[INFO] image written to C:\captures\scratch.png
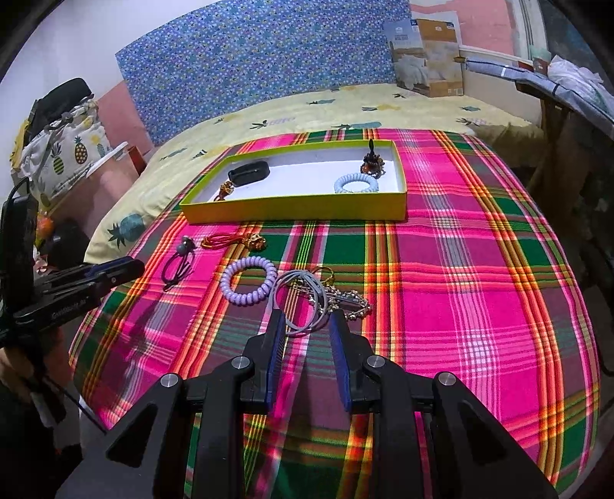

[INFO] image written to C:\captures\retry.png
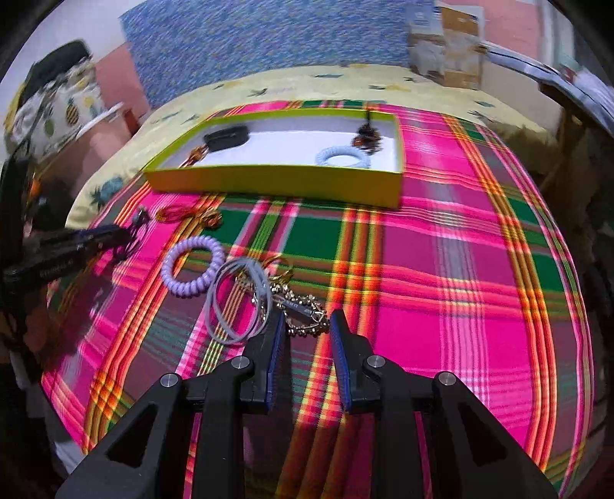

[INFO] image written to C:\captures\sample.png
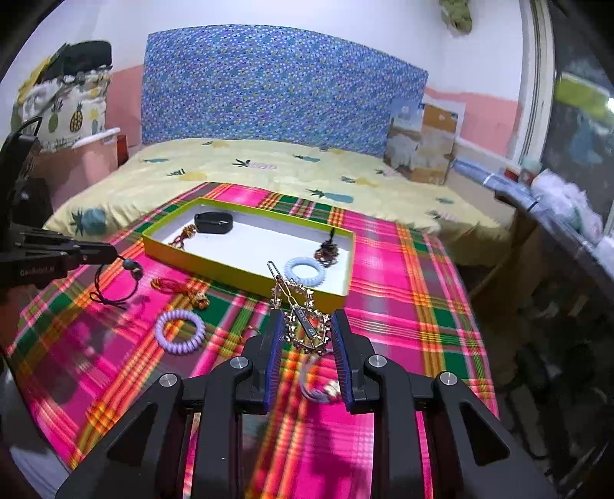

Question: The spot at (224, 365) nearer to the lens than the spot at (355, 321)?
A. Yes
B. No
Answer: A.

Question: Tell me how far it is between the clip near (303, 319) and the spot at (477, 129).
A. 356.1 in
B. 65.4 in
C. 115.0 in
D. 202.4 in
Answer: B.

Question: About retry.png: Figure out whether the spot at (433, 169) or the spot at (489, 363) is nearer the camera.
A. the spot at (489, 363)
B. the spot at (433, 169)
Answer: A.

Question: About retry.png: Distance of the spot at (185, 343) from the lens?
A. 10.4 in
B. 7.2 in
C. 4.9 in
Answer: C.

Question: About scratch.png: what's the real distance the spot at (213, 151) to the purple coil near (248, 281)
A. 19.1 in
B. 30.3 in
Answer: B.

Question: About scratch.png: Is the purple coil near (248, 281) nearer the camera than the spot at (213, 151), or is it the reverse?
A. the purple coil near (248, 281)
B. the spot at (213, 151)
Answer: A.

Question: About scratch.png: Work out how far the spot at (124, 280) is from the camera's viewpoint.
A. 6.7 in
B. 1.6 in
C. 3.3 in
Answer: A.

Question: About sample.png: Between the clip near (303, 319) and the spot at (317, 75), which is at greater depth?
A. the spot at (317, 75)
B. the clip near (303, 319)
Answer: A.

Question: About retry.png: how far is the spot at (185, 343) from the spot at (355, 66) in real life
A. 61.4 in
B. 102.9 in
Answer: A.

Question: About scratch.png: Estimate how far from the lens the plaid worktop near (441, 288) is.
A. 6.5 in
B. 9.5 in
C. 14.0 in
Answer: A.

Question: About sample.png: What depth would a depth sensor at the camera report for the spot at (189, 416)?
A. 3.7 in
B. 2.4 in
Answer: B.

